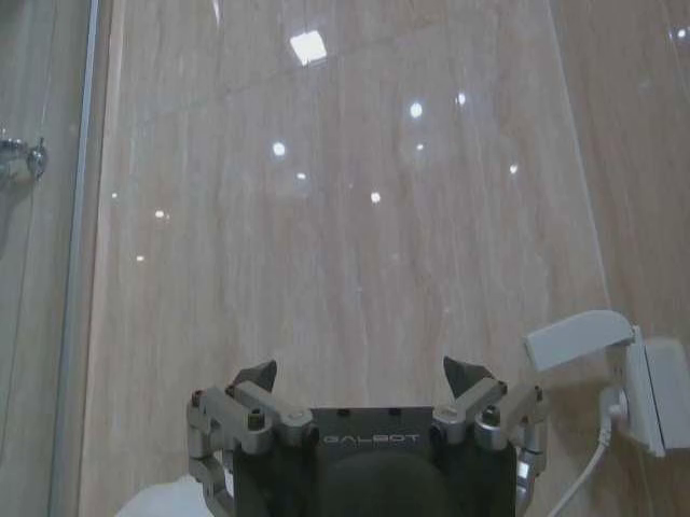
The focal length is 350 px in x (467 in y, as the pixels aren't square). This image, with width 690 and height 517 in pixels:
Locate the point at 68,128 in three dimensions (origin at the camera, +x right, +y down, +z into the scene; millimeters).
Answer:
(-728, -265, 891)

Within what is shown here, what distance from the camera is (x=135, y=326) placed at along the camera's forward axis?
76.3 cm

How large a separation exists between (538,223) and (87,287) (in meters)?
0.973

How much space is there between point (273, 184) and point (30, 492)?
0.679 m

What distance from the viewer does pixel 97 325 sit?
794 mm

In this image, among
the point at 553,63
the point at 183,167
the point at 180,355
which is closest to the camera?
the point at 553,63

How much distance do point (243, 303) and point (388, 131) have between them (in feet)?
1.286

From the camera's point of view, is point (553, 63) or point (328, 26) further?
point (328, 26)

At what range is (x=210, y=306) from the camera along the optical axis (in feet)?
2.376

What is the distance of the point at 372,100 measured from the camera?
0.718 m

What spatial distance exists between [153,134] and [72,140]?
0.208 m

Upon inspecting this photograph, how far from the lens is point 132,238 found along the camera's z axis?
2.688 feet

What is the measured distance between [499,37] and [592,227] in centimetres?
31.7

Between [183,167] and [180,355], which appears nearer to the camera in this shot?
[180,355]

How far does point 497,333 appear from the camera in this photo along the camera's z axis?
0.582m

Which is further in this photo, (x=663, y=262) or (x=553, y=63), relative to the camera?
(x=553, y=63)

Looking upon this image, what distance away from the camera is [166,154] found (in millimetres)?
840

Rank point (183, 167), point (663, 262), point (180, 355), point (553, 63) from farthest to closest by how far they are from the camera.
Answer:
point (183, 167) → point (180, 355) → point (553, 63) → point (663, 262)

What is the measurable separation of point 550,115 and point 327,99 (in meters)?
0.430

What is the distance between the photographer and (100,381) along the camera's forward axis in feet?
2.470

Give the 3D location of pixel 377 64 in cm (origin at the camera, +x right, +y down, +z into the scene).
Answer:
(5.8, -31.5, 72.6)

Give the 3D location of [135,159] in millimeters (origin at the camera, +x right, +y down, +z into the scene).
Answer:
(-537, -198, 865)

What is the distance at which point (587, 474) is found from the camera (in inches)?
17.30
